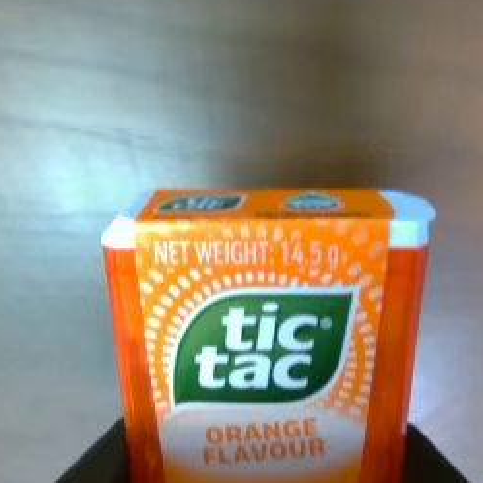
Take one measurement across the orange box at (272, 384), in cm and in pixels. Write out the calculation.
True size ≈ 3.3 cm
Opposite edges: (123, 384), (410, 384)
Size in the image = 410 - 123 = 287 px
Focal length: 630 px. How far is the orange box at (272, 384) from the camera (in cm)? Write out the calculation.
Depth = focal length * true size / size in the image = 630 * 3.3 / 287 = 7.2 cm
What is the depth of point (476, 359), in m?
0.148
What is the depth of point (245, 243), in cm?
6.6
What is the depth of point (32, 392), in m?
0.146
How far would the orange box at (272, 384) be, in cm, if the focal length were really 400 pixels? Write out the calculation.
Depth = focal length * true size / size in the image = 400 * 3.3 / 287 = 4.6 cm
